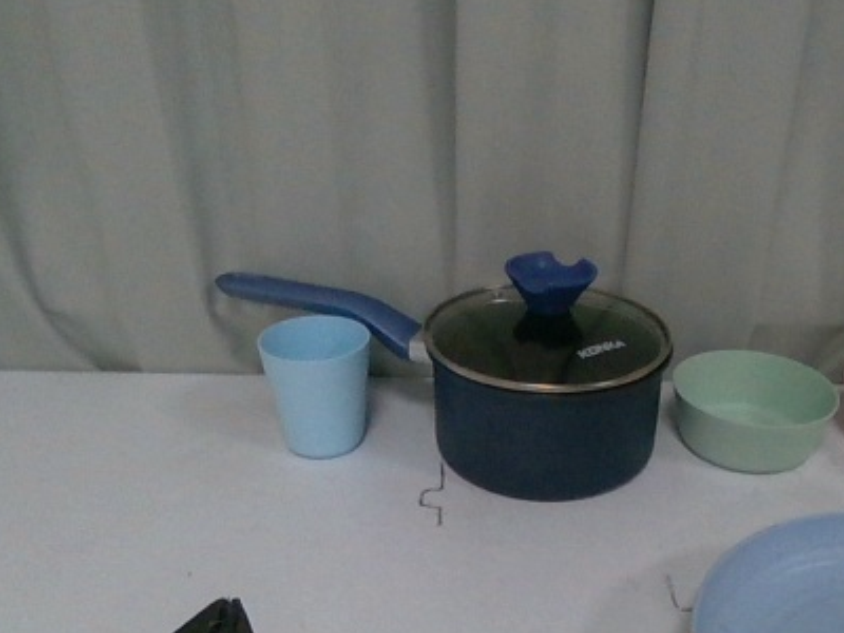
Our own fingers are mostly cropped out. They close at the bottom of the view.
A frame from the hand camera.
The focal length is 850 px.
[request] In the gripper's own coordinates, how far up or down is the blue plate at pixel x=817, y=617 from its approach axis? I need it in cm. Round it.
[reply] Down 24 cm
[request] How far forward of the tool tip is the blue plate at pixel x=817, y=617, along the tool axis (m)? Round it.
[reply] 0.26 m
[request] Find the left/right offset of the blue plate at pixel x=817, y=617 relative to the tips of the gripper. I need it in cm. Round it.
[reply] Right 16 cm
